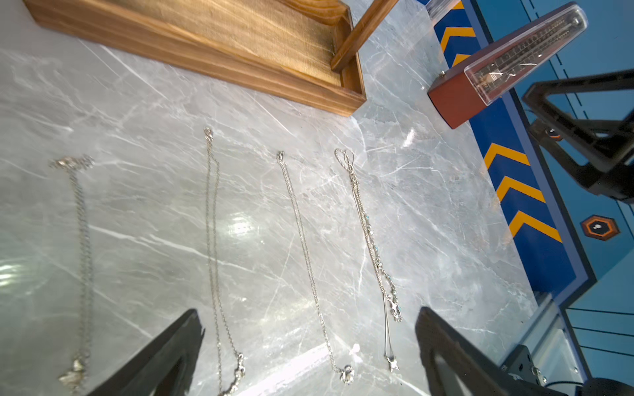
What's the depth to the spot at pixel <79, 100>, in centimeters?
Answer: About 16.8cm
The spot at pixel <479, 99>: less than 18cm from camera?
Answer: No
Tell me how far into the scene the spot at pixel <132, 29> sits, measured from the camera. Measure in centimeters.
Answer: About 17.6cm
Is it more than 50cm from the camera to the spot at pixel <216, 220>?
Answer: No
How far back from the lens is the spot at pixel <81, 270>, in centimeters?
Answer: About 14.5cm
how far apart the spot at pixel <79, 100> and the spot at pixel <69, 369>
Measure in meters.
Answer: About 0.172m
